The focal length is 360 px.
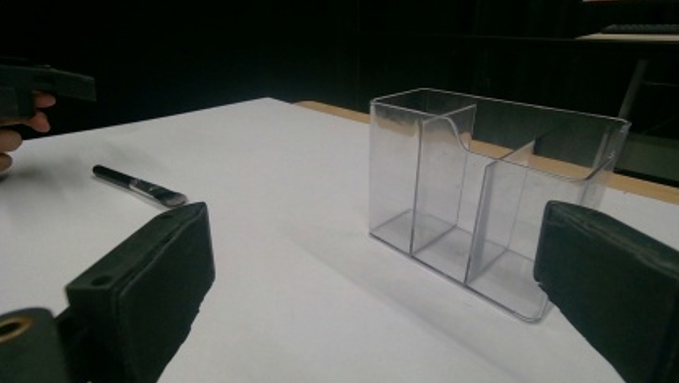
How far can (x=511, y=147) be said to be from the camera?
22.5cm

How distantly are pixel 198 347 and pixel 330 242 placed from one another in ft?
0.376

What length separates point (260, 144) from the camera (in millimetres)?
466

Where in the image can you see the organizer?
(485,199)

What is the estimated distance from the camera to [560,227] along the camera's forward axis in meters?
0.077

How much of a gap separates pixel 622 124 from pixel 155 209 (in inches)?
13.30

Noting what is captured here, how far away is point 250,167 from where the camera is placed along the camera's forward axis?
1.310ft

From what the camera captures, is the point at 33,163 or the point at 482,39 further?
the point at 482,39

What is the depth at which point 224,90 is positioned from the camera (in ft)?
4.090

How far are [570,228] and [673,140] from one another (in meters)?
1.721

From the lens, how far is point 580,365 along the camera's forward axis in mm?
169

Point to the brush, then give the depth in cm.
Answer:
(137, 186), 33.7 cm

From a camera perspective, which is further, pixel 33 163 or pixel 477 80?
pixel 477 80

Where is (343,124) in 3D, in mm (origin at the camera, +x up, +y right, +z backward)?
(102, 6, -545)

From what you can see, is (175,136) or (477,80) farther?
(477,80)

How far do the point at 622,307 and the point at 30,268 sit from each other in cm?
32.2

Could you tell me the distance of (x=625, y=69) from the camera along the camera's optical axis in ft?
5.069

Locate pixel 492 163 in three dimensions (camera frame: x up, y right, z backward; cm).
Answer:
(1.4, 7.6, -17.6)

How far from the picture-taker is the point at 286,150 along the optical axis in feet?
1.458
